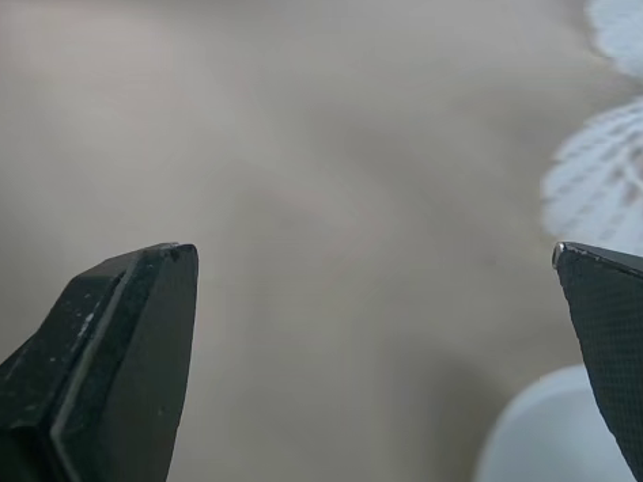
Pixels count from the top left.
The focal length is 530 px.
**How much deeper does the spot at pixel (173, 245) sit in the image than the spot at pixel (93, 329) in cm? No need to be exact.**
3 centimeters

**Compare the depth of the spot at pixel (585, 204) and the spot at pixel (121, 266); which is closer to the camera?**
the spot at pixel (121, 266)

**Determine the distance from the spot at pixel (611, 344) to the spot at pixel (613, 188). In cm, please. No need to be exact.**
8 centimeters

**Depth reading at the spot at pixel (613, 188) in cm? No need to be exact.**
15 centimeters

